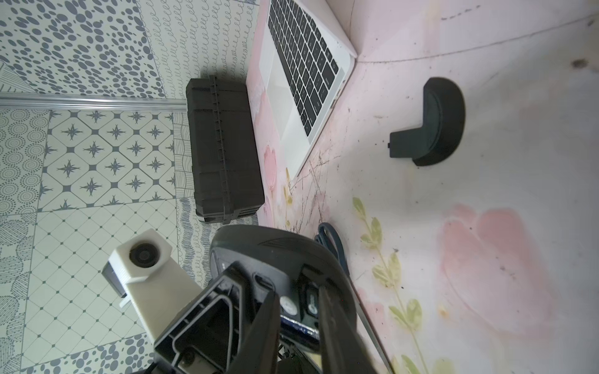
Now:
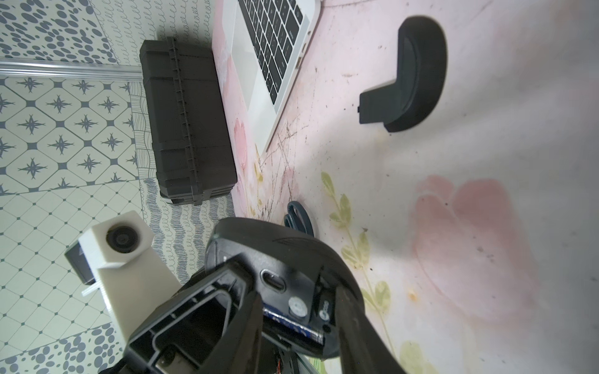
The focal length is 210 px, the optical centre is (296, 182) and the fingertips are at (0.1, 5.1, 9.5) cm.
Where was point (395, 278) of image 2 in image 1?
[426, 296]
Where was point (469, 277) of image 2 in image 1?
[496, 293]
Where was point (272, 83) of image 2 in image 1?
[307, 119]
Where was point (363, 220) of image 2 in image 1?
[394, 241]
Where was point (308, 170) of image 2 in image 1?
[339, 194]
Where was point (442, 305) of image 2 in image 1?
[472, 321]
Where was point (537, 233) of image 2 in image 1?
[552, 254]
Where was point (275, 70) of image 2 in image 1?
[310, 108]
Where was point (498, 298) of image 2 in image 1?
[522, 312]
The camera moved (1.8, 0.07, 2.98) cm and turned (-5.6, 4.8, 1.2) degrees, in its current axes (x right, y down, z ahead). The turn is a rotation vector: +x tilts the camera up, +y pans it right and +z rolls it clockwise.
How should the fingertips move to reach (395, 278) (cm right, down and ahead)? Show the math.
Match in image 1: (426, 296)
Lens distortion: small, but non-square pixels can throw off triangulation
Depth ≈ 14.6 cm
Right of the camera ≈ 6.9 cm
Down from the camera ≈ 6.2 cm
From the fingertips = (right, down, depth) - fingertips = (6.9, 6.2, 14.6) - (0.1, 5.1, 9.5) = (6.8, 1.1, 5.1) cm
Would closing now pinch that exact spot? no
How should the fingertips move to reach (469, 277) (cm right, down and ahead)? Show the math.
Match in image 1: (496, 293)
Lens distortion: small
With the camera's turn undone = (496, 293) rotated by (5.6, -4.8, -1.2) degrees = (459, 258)
Disparity in y = 258 - 277 = -19 px
Pixels from centre = 258 - 182 = 76 px
Depth = (focal length · move down - pixels from centre · move ahead) / disparity = (210 · 0.07 - 76 · 2.98) / (-19) = (14.7 - 226.48) / (-19) = -211.78 / (-19) = 11.1 cm
Right of the camera ≈ 9.2 cm
Down from the camera ≈ 4.7 cm
From the fingertips = (right, down, depth) - fingertips = (9.2, 4.7, 11.1) - (0.1, 5.1, 9.5) = (9.1, -0.4, 1.6) cm
Would closing now pinch that exact spot? no
